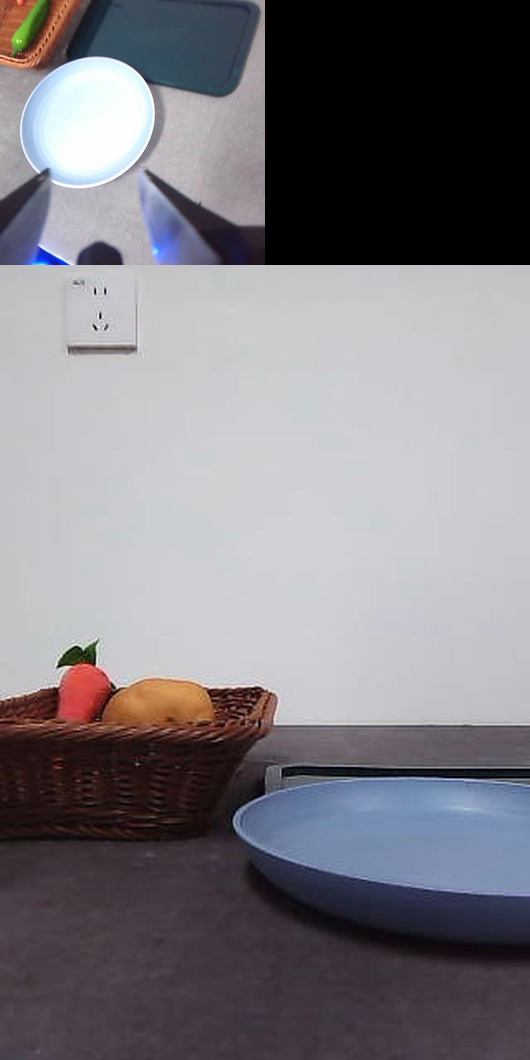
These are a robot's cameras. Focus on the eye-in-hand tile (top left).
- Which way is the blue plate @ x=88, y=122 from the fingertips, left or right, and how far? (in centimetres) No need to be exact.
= 1 to the left
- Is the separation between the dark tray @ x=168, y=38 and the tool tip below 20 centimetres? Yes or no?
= no
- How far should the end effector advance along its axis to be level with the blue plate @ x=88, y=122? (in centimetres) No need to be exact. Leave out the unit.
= 26
